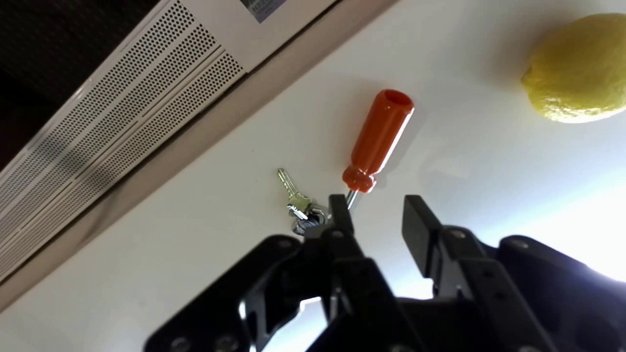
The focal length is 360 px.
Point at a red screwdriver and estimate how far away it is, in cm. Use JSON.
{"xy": [374, 140], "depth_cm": 27.9}
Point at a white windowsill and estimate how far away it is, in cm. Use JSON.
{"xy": [206, 235], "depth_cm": 37.4}
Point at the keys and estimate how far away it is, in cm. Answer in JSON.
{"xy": [297, 201], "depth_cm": 34.4}
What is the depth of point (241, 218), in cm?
36.0
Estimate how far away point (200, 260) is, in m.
0.40
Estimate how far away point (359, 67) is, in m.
0.27
